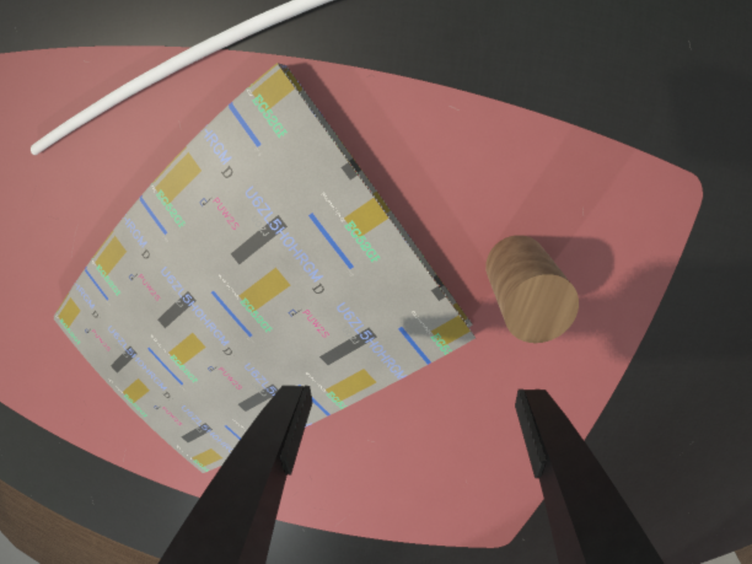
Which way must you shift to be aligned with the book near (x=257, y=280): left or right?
left
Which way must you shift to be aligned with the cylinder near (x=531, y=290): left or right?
right
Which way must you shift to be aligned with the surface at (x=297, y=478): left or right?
left
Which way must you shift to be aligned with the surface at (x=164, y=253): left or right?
left
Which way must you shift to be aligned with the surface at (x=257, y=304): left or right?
left
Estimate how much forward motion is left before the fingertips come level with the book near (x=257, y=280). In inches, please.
1.8 in
